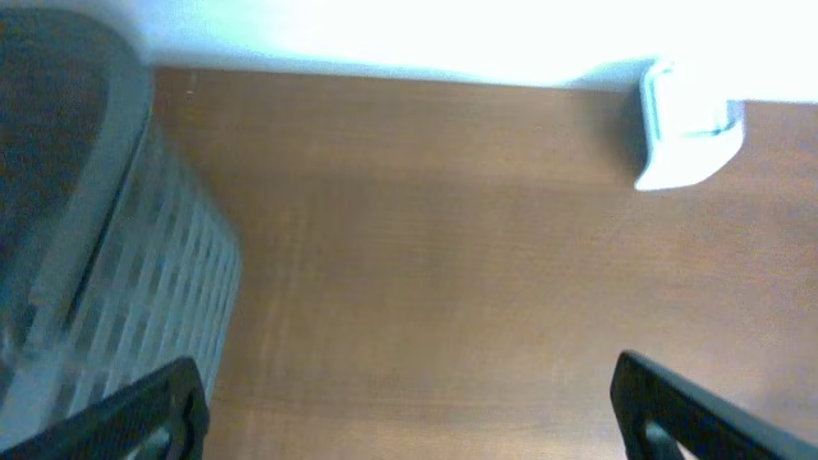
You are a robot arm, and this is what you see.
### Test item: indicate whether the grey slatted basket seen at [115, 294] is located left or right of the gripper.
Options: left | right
left

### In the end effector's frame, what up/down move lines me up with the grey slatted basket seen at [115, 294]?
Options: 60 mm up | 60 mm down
60 mm down

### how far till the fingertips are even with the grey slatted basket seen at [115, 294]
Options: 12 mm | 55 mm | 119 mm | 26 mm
119 mm

